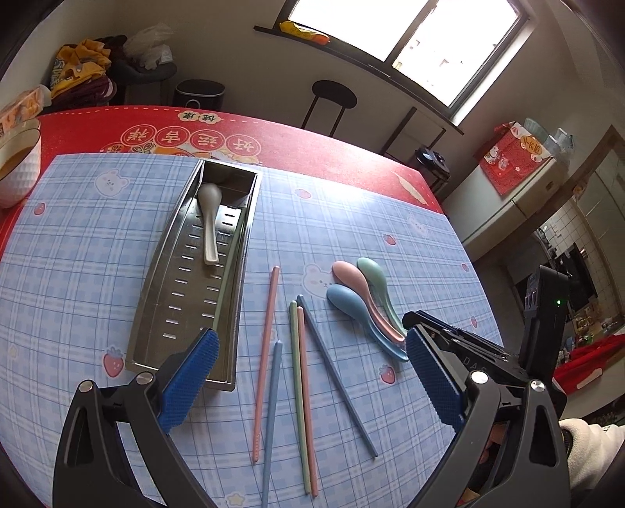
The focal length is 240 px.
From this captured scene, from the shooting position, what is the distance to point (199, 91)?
0.769 meters

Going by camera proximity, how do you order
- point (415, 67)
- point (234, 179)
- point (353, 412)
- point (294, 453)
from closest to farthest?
point (294, 453), point (353, 412), point (234, 179), point (415, 67)

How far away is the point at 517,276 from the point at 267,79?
3511 millimetres

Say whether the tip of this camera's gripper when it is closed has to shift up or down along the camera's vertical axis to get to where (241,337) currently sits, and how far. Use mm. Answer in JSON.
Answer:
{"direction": "down", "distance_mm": 47}

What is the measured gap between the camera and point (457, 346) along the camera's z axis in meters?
0.146

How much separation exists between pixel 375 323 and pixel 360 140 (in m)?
1.393

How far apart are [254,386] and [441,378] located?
0.195m

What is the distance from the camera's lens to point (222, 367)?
0.652ft

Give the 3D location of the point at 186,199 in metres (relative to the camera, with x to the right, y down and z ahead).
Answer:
(-0.157, -0.076, 0.269)

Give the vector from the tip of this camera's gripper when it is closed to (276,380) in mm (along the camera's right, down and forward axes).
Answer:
(-35, 88, 93)

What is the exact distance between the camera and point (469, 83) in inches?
44.37

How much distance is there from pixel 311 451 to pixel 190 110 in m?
0.651

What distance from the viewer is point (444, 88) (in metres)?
1.209

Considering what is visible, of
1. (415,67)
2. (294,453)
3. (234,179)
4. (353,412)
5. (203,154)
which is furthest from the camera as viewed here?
(415,67)

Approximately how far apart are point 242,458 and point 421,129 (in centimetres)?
180.7

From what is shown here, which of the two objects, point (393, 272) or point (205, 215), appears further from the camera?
point (393, 272)

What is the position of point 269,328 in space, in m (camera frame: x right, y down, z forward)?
(-0.045, 0.074, 0.251)

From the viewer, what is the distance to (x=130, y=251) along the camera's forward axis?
0.742ft

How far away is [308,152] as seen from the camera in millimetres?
499

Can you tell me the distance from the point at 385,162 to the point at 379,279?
1.527 feet

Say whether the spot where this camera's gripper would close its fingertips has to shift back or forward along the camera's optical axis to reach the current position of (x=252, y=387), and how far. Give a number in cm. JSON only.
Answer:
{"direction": "forward", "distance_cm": 8.3}

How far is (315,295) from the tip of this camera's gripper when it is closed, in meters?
0.176

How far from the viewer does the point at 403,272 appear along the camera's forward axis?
408 mm

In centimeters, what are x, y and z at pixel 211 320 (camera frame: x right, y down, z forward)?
(-10.4, 6.3, 23.2)

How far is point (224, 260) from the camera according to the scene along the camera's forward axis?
0.277m

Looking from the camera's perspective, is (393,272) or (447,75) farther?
(447,75)

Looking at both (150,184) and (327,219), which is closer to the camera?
(150,184)
